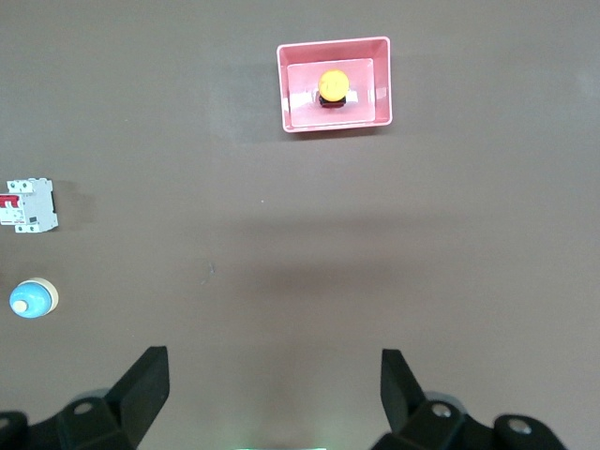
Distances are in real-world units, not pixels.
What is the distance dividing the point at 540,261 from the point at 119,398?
641 mm

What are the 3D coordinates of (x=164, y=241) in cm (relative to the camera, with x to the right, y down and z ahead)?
(-22.0, 2.4, 57.8)

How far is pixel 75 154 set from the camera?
554 millimetres

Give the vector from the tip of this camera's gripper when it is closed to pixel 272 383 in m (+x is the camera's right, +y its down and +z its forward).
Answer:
(-0.041, 0.212, 0.460)

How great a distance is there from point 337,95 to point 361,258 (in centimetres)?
25.4

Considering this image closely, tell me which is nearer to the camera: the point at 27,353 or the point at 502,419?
the point at 502,419

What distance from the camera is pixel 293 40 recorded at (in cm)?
52.1

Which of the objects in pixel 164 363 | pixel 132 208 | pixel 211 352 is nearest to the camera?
pixel 164 363

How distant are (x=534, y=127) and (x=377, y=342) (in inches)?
16.38

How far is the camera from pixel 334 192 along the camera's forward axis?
562 mm

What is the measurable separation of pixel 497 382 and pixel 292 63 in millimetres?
623

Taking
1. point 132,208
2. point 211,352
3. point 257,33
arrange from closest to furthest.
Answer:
point 257,33 → point 132,208 → point 211,352

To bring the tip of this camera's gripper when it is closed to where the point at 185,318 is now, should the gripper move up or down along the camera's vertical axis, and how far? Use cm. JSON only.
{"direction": "down", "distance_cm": 9.3}

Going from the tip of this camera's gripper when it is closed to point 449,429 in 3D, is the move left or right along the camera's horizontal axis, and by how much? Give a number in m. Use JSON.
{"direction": "right", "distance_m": 0.050}

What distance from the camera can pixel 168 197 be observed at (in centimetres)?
56.5

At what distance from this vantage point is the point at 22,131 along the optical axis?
0.548 metres

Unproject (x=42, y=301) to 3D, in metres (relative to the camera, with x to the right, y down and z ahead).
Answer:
(-0.409, 0.118, 0.566)

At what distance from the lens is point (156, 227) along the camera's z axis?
574 millimetres

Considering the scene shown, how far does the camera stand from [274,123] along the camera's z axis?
0.543 metres

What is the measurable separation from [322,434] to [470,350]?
29.9 cm

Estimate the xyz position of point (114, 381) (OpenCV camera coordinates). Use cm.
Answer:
(-32.7, 27.0, 62.7)

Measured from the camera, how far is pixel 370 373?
2.029 ft

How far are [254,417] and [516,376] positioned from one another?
46.0cm

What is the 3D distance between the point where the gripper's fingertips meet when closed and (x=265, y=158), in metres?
0.424

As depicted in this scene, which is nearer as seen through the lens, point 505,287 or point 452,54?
point 452,54

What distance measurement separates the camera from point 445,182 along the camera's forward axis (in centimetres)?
55.7

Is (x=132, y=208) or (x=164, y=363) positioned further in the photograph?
(x=132, y=208)
